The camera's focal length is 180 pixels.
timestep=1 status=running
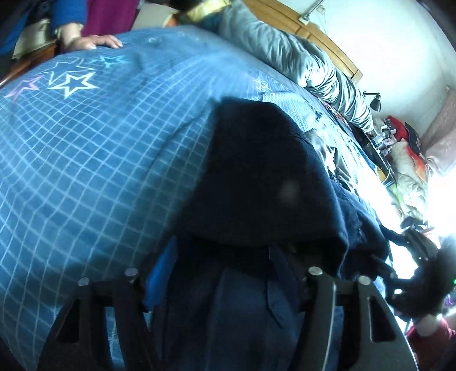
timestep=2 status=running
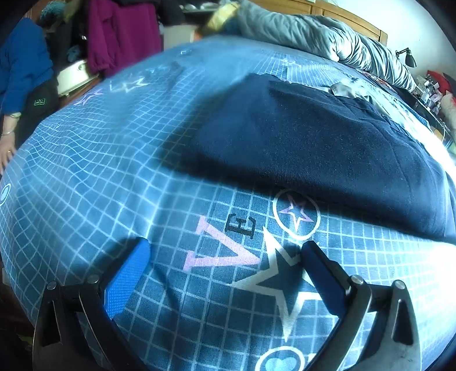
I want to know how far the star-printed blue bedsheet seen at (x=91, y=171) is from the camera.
I'd estimate 0.136 m.
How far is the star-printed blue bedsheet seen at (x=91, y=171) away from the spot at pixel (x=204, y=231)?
~0.126 m
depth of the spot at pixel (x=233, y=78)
Looks like 0.292 m.
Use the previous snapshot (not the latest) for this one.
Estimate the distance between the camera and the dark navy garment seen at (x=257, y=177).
0.139 m, roughly.
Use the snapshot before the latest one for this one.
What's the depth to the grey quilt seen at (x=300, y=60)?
Maybe 0.821 m.
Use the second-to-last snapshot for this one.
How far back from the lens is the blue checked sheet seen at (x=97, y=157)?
Maybe 0.120 m.
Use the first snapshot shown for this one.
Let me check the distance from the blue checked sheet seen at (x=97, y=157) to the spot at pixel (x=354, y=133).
1.644 m or so.
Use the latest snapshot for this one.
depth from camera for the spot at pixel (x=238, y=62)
The depth is 0.387 m.
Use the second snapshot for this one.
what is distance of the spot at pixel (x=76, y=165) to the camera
0.136 m, roughly.
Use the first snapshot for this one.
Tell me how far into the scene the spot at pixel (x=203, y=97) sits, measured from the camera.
About 0.254 m from the camera.
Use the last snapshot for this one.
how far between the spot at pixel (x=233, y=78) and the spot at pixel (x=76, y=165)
My estimate is 0.289 m.
